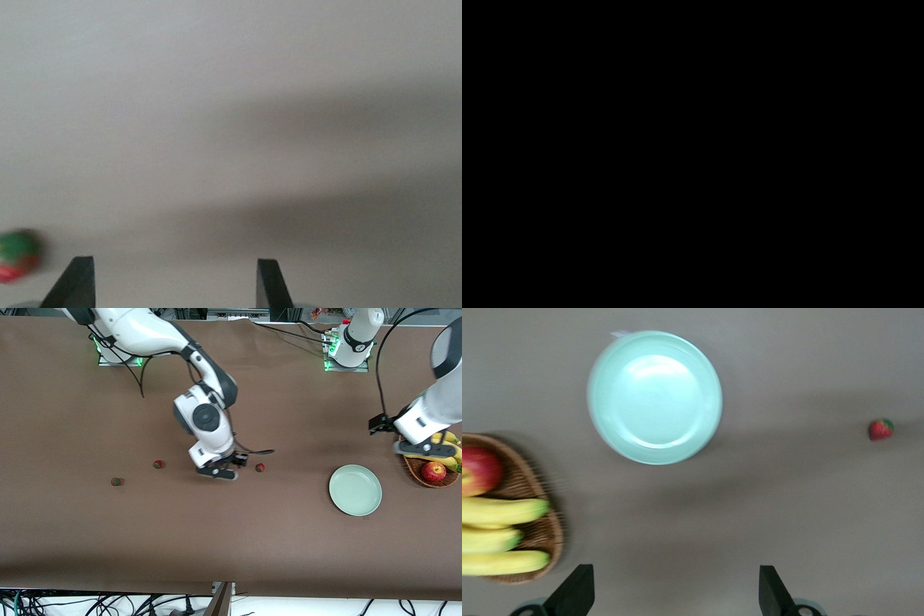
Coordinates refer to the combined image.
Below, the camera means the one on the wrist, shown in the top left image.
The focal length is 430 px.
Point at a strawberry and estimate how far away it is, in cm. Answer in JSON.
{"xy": [10, 255], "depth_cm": 27.1}
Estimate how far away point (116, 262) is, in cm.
27.8
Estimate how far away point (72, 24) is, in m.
0.257
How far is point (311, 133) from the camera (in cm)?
25.1
